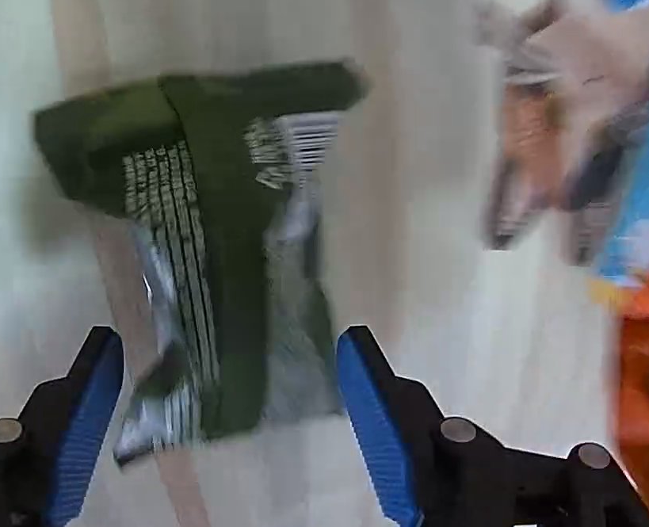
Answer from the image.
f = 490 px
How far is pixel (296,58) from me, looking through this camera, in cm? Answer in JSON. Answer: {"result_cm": 12.7}
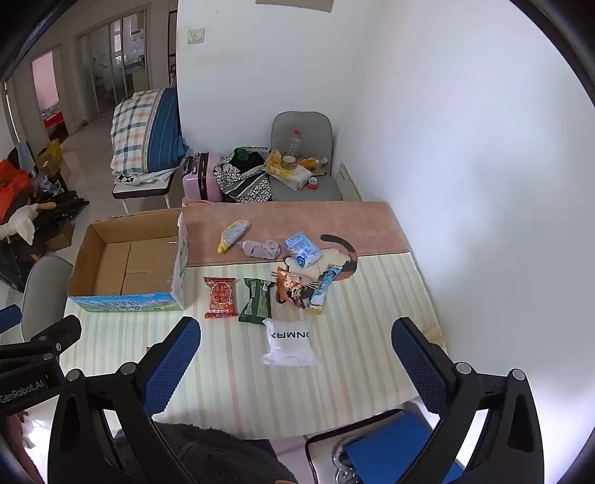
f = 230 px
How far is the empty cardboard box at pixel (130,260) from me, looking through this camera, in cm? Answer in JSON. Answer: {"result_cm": 55.8}
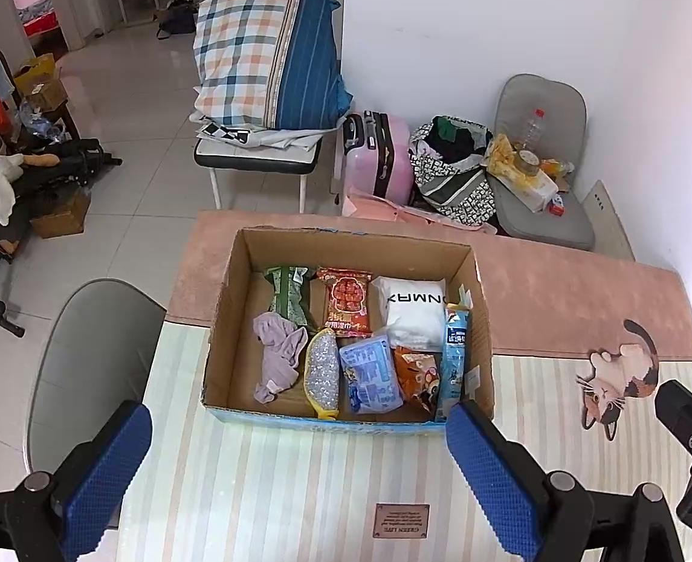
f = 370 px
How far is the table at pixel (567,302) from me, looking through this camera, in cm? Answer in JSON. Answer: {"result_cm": 61.1}
